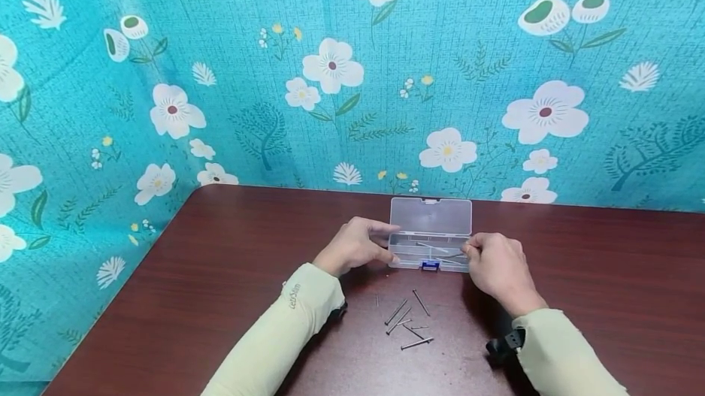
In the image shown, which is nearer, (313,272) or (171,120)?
(313,272)

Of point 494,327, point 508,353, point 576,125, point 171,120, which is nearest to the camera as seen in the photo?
point 508,353

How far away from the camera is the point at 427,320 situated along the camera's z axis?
51.0 centimetres

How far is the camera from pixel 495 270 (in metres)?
0.444

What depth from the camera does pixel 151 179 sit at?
1.980 ft

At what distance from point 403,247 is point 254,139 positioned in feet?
1.157

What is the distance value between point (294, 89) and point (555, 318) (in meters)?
0.495

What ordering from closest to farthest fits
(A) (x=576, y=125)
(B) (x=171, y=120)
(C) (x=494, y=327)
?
(C) (x=494, y=327)
(A) (x=576, y=125)
(B) (x=171, y=120)

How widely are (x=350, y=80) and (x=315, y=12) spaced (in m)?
0.109

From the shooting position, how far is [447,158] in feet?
2.055

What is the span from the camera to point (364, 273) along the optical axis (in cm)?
58.1

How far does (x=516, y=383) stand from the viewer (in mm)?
440

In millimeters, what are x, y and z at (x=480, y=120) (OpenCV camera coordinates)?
(200, -134, 563)

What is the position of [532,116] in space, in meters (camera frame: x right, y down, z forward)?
(0.275, -0.138, 0.552)

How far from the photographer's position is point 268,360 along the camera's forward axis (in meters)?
0.382

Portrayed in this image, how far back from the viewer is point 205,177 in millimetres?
778

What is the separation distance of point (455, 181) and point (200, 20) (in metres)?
0.502

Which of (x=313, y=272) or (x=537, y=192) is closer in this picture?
(x=313, y=272)

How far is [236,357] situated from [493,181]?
20.48 inches

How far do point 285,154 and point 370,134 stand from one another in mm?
178

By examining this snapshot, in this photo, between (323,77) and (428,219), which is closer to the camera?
(323,77)

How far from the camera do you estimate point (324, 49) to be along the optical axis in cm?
51.7

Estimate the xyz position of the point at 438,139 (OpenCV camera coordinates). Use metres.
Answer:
(0.143, -0.108, 0.601)
